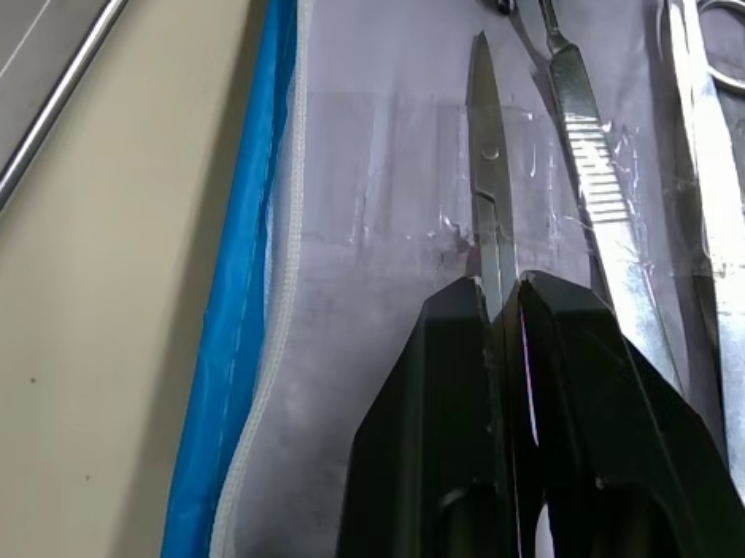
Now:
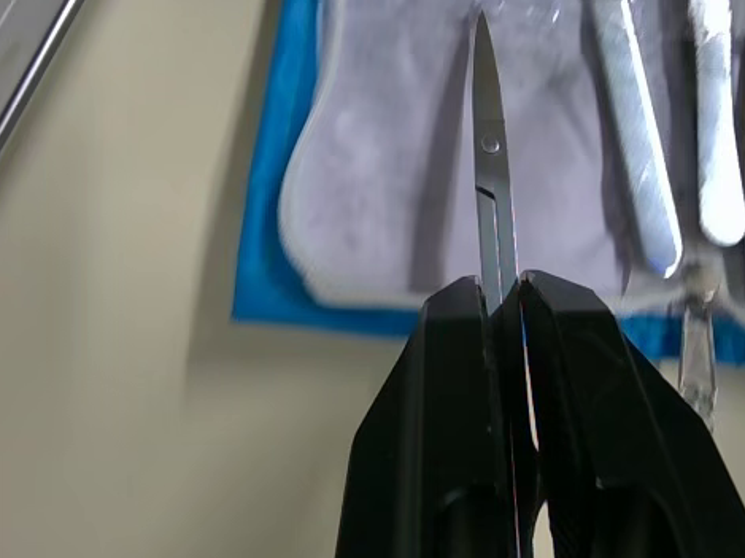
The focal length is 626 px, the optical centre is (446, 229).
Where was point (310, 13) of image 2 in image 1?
[256, 252]
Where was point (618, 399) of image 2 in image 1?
on the gripper
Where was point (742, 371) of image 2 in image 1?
out of view
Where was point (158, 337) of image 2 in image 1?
out of view
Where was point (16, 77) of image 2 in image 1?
out of view
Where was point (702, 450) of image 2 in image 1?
on the gripper
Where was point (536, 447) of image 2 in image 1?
on the gripper
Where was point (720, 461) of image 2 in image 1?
on the gripper
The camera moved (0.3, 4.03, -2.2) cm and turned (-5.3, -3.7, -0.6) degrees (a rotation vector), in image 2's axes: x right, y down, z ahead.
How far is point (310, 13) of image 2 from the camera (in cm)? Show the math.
Same point in image 1: (256, 252)
Lens distortion: small
Corrected for the turn = (256, 252) rotated by (5.3, 3.7, 0.6) degrees = (299, 192)
Parallax in y = 192 - 13 = 179 px
Pixels from centre = 192 - 229 = -37 px
Depth = (focal length × move down - pixels from centre × move ahead) / parallax = (626 × 4.03 - (-37) × (-2.2)) / 179 = (2522.78 - 81.4) / 179 = 2441.38 / 179 = 13.6 cm
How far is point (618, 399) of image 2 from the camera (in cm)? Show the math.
Same point in image 1: it moves with the camera, so can't triangulate
Depth by eye ≈ 6.6 cm
